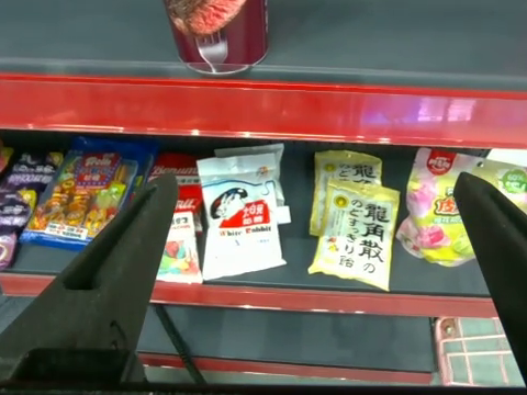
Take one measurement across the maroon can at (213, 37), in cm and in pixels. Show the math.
Actual size ≈ 6.0 cm
Opposite edges: (175, 37), (266, 37)
Apparent size = 266 - 175 = 91 px
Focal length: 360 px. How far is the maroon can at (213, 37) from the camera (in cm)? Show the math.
Depth = focal length · actual size / apparent size = 360 · 6.0 / 91 = 23.7 cm
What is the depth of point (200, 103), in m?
0.253
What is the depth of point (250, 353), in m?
0.913
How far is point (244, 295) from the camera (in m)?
0.606
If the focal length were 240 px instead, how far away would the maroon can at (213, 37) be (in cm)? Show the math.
Depth = focal length · actual size / apparent size = 240 · 6.0 / 91 = 15.8 cm
